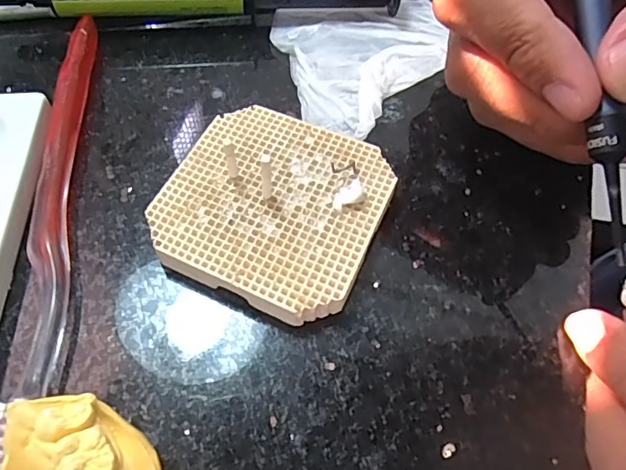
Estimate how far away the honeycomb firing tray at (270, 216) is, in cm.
16.6
